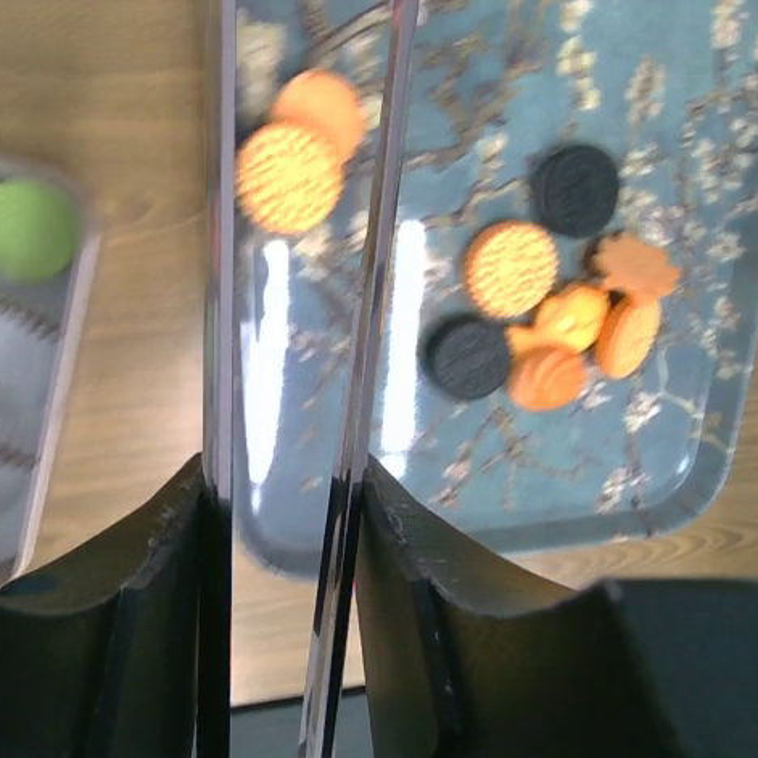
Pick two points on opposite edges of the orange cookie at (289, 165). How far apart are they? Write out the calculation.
Real size ≈ 4.7 cm
Edge pixels: (289, 124), (289, 234)
Size in pixels = 234 - 124 = 110 px
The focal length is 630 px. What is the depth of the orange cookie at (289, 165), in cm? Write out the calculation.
Distance = focal length · real size / size in pixels = 630 · 4.7 / 110 = 26.9 cm
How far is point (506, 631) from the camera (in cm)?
4.5
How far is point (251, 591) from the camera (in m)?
0.367
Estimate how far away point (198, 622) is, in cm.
11.6
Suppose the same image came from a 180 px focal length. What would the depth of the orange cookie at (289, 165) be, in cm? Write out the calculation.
Distance = focal length · real size / size in pixels = 180 · 4.7 / 110 = 7.7 cm
